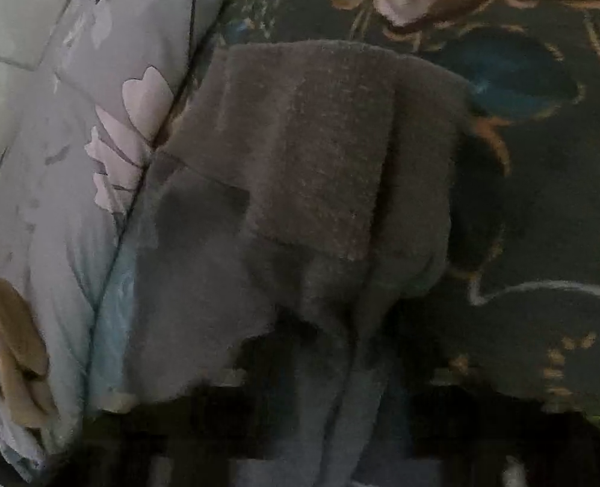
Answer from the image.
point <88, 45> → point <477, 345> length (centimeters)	34
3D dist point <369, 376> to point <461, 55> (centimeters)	12
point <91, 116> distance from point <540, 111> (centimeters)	30
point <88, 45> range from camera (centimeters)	25
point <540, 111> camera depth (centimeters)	9
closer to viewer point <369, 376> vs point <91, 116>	point <369, 376>
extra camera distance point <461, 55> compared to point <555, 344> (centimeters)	2
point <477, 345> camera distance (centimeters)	11
